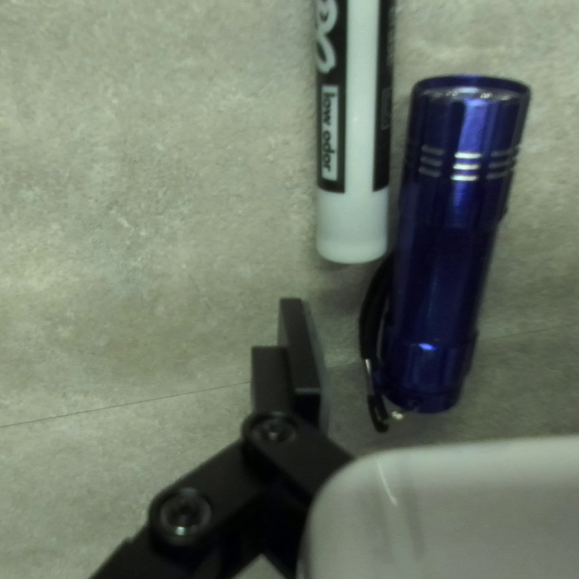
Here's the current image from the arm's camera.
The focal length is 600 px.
Check whether the width of the torch is under 0.04 m.
a. Yes
b. No
Answer: a.
How far does the torch extend at its longest?
a. 0.089 m
b. 0.019 m
c. 0.009 m
d. 0.041 m
Answer: a.
Which of these two is further from the camera: the strap, the marker?
a. the strap
b. the marker
Answer: a.
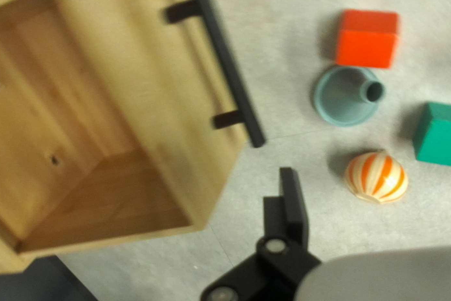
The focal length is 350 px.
Check whether the width of the striped toy is under 0.099 m.
a. Yes
b. No
Answer: a.
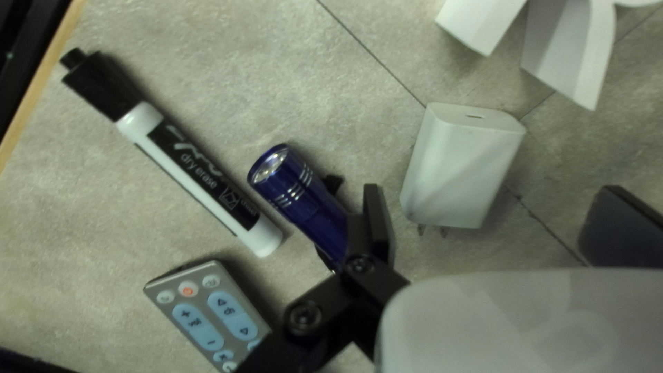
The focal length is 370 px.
Check whether the width of the white charger is under 0.019 m.
a. Yes
b. No
Answer: b.
